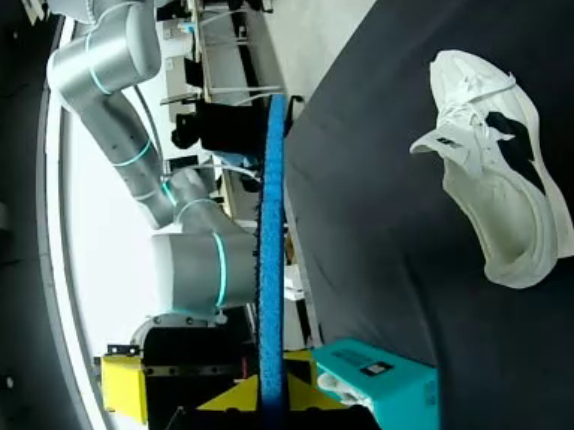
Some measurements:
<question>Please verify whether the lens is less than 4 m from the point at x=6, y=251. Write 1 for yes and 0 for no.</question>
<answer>1</answer>
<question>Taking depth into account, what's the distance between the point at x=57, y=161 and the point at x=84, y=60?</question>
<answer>Straight-line distance, the point at x=57, y=161 to the point at x=84, y=60: 3.21 m.</answer>
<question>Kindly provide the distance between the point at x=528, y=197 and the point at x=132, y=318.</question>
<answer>The point at x=528, y=197 and the point at x=132, y=318 are 3.32 m apart.</answer>
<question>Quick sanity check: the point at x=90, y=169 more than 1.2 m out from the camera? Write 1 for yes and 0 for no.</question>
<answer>1</answer>
